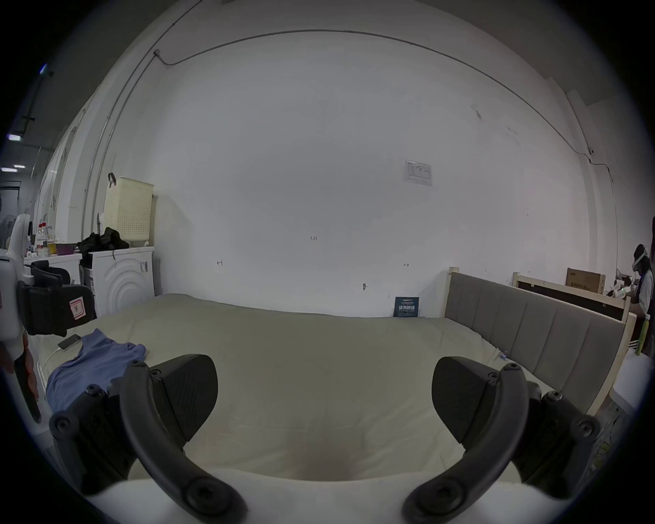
What's the camera's distance to pixel (311, 403)? [m] Leave out the unit.
Answer:
0.44
How far off is pixel (425, 295) from whoever took this picture? [m] Leave out the unit.
Answer:
1.23
Estimate the true distance between pixel (445, 127) and pixel (425, 295). [m] Leave out the unit.
Answer:
1.33
Is pixel (259, 142) at less than 0.5 m from the camera?
Answer:
no
Depth-wise, pixel (236, 356) or pixel (263, 273): which comes first?
Answer:
pixel (236, 356)
Can you tell how far pixel (410, 278) is from the camera? [m] Leave out the unit.
Answer:
1.22
For this image, determine the depth of pixel (445, 127). [m] Leave out the unit.
Answer:
1.12
